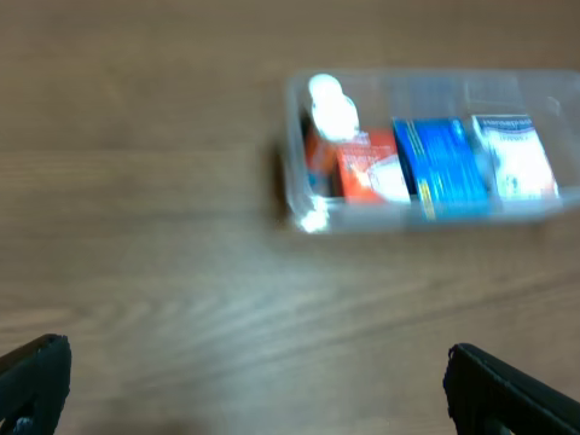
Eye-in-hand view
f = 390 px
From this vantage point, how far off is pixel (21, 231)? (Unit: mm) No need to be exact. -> 354
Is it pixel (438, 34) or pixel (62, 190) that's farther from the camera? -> pixel (438, 34)
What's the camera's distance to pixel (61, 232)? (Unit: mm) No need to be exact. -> 361
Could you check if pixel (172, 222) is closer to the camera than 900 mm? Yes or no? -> yes
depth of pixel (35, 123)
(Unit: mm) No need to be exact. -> 394
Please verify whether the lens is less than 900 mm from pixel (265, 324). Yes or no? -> yes
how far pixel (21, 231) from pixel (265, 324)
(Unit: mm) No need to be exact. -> 251
